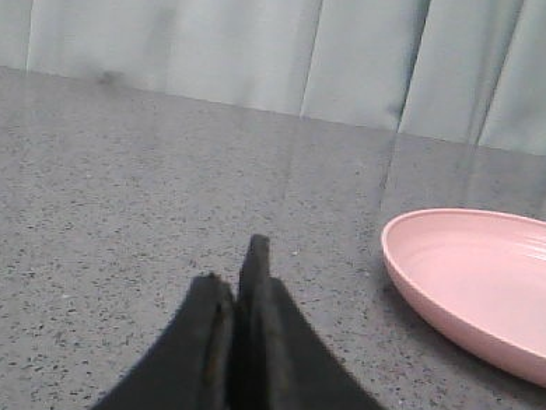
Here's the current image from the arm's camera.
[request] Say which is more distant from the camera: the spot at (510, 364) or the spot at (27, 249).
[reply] spot at (27, 249)
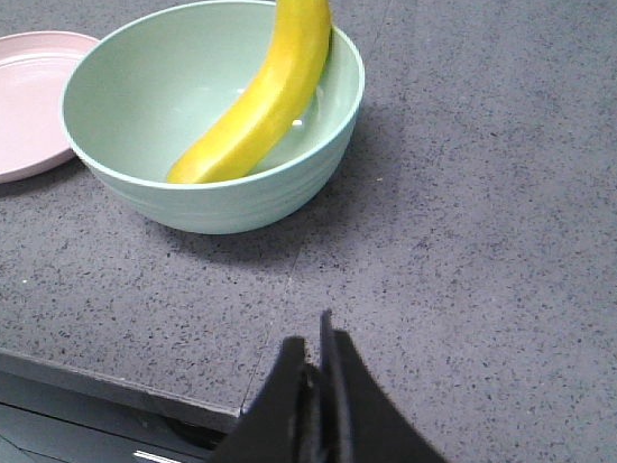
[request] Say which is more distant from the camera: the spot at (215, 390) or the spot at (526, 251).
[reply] spot at (526, 251)
